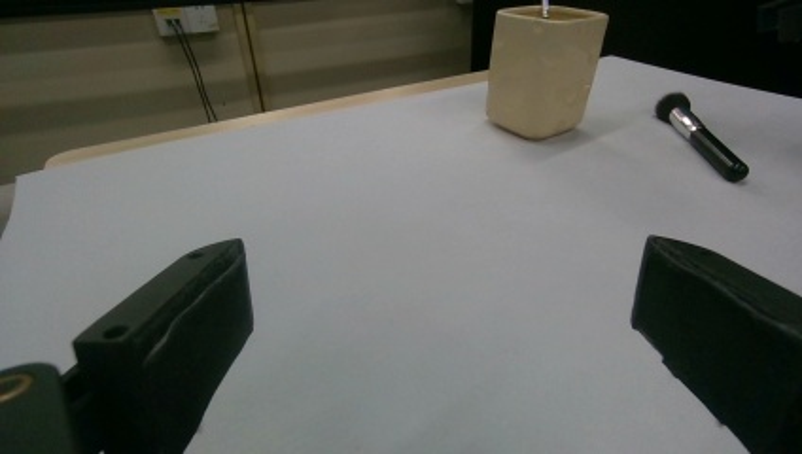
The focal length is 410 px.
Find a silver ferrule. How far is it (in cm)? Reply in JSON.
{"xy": [685, 123], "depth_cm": 40.2}
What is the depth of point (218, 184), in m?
0.330
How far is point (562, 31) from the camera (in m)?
0.333
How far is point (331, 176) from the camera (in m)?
0.340
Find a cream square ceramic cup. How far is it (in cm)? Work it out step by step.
Pixel: (547, 50)
Edges: (491, 64), (592, 79)
Size in pixels = sqrt((592 - 491)^2 + (79 - 64)^2) = 102 px
True size: about 9.4 cm
Depth = focal length * true size / size in pixels = 410 * 9.4 / 102 = 37.8 cm
